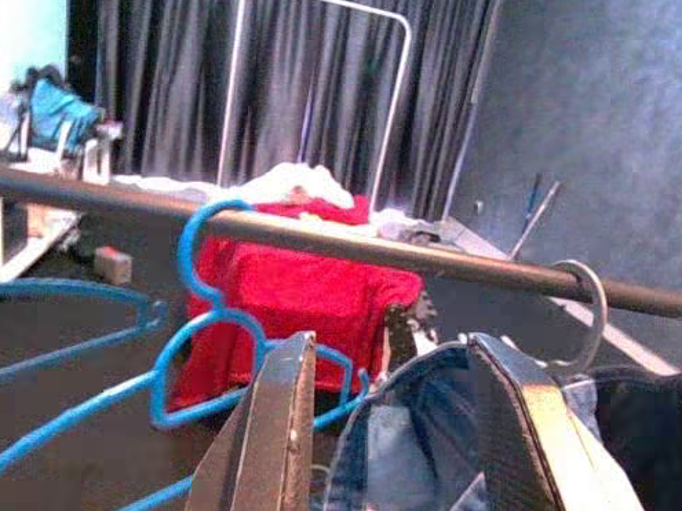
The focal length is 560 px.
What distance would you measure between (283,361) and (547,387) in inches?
1.63

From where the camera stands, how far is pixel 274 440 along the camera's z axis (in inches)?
2.90

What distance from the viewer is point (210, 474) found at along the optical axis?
0.07m

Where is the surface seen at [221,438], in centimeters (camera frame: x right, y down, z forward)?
(-1.7, 2.6, 8.0)

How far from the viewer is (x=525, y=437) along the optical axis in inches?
2.93

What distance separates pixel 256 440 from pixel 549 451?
0.124ft

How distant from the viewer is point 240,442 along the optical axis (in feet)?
0.25

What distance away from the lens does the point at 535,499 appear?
0.07 metres

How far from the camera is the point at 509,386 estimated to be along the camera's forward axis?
0.09 metres

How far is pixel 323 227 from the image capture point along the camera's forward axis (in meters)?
0.29

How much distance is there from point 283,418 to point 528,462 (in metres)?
0.03

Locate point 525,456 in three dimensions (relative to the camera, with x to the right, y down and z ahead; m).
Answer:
(0.024, 0.027, 0.073)

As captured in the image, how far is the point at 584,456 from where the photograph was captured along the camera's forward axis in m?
0.07

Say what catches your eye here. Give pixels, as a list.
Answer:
- denim garment (414,503)
- grey hook (600,313)

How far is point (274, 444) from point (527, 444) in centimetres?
3.3
